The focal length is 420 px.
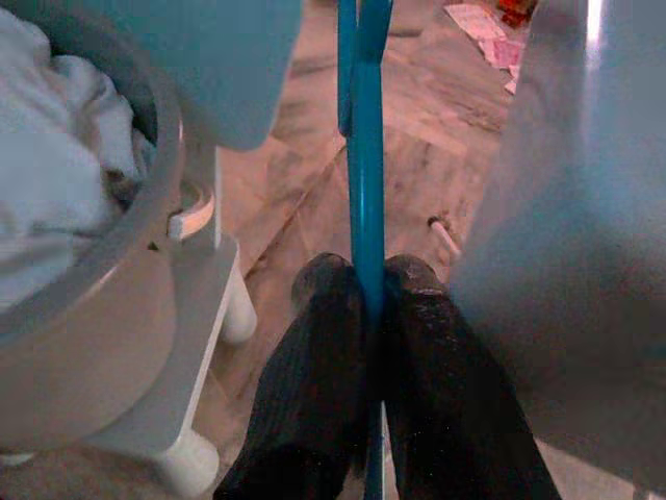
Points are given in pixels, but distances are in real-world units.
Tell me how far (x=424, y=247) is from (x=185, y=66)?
0.739m

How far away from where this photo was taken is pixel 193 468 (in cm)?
54.0

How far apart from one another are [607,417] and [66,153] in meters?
0.275

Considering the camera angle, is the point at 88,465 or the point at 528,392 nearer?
the point at 528,392

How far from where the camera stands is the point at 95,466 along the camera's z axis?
2.134ft

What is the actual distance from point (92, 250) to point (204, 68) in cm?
23.4

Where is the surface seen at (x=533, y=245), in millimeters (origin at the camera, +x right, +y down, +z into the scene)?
(32, 0, 67)

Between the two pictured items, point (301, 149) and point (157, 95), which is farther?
point (301, 149)

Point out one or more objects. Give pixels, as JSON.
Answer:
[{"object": "slim blue plastic hanger", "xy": [362, 157]}]

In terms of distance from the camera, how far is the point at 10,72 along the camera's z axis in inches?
10.27

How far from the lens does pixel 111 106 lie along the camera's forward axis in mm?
277

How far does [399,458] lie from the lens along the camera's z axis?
0.068 meters

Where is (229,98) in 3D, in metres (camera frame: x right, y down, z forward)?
(-0.097, -0.136, 0.387)

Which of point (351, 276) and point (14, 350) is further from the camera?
point (14, 350)

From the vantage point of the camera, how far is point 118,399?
0.381m

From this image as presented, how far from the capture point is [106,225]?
0.214 meters

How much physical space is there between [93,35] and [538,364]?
0.345 metres

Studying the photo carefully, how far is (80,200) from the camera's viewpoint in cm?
22.1
